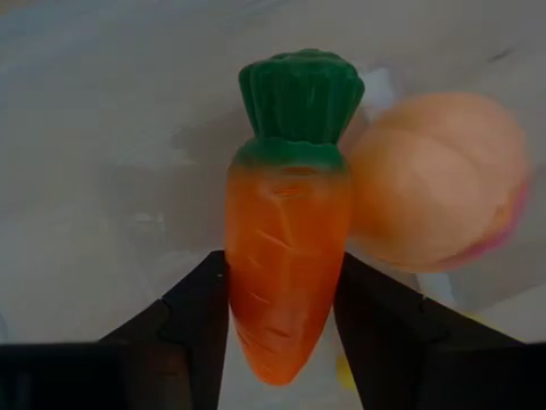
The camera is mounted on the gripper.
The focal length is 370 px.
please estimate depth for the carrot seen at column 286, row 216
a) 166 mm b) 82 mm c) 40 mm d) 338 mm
b
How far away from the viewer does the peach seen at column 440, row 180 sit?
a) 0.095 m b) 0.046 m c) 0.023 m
a
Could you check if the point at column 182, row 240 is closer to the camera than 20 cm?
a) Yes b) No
a
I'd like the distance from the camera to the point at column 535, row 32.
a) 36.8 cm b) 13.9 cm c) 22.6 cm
b
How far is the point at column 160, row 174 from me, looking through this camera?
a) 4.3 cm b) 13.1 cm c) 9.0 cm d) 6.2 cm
b
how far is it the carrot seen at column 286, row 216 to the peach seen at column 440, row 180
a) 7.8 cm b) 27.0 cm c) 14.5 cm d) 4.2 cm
d
